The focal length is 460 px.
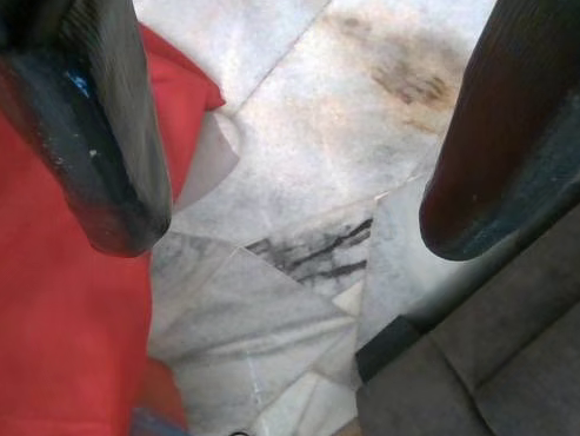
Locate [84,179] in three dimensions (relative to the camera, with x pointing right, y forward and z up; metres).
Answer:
(-0.029, 0.063, 0.005)

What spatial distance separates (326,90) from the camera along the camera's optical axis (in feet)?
2.016

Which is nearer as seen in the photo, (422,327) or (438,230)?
(438,230)

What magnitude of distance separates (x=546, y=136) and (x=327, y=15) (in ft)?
1.829

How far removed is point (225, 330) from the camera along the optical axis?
76.7 centimetres

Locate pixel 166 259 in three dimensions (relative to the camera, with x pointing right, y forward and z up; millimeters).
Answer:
(-182, 674, -62)

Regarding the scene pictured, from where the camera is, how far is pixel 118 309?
31.4cm

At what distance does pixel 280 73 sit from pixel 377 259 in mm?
348

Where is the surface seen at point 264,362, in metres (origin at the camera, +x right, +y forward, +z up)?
(-0.047, 0.825, -0.260)

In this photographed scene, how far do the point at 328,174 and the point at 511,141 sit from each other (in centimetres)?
60.8

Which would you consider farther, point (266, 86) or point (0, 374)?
point (266, 86)

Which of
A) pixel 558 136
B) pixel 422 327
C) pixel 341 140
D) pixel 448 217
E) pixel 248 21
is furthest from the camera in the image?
pixel 422 327

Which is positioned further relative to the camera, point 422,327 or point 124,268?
point 422,327

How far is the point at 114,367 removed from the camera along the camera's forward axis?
0.285 meters

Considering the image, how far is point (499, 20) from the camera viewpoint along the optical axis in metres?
0.075

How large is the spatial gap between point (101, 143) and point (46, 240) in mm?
283

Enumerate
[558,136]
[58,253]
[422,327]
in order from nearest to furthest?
[558,136]
[58,253]
[422,327]

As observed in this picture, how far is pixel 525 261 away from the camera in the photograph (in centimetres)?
72.3

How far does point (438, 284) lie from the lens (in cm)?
84.0

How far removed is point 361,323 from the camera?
33.06 inches

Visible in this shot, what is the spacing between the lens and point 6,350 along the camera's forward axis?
245 mm

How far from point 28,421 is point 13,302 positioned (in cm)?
7.1

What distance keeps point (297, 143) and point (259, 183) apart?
75 millimetres
